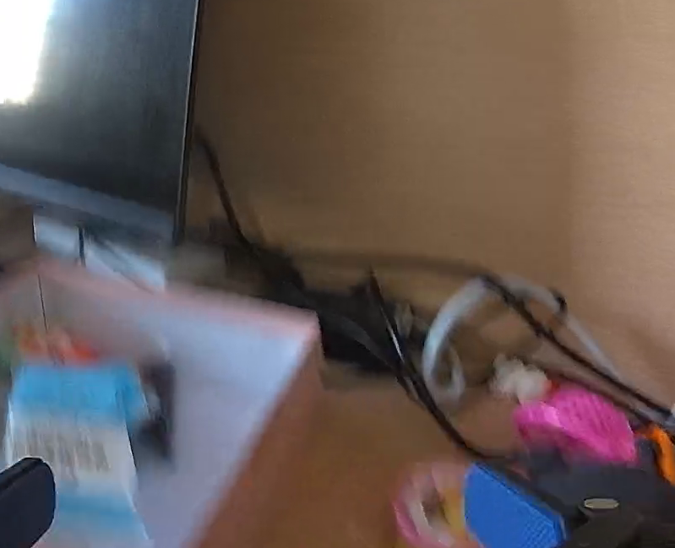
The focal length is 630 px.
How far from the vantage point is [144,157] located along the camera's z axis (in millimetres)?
355

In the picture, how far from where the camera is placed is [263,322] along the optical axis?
339 millimetres

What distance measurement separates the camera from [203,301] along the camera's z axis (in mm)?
349

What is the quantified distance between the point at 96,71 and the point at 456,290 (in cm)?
27.4

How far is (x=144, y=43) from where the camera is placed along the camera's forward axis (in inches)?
13.14

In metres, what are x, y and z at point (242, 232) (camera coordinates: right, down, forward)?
(-0.074, -0.033, 0.488)

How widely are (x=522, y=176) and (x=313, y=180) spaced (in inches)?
5.95

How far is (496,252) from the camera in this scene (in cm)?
40.7

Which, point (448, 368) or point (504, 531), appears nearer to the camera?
point (504, 531)

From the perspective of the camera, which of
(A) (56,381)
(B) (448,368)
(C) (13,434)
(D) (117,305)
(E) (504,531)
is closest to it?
(E) (504,531)

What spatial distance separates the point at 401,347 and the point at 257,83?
8.76 inches

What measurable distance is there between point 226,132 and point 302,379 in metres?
0.244

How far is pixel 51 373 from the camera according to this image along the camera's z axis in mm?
297

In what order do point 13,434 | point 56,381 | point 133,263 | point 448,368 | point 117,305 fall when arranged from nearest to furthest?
1. point 13,434
2. point 56,381
3. point 117,305
4. point 448,368
5. point 133,263

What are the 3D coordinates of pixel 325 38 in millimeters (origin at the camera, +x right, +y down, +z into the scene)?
(-5, -162, 414)

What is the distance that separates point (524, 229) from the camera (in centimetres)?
39.4

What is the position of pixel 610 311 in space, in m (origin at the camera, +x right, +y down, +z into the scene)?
(0.176, 0.022, 0.380)

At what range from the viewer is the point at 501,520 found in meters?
0.109

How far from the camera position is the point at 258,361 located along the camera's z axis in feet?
1.138

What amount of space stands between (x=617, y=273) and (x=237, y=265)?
0.273 meters

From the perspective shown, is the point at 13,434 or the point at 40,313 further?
the point at 40,313

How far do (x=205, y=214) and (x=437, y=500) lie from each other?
317mm

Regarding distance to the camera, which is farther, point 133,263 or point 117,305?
point 133,263
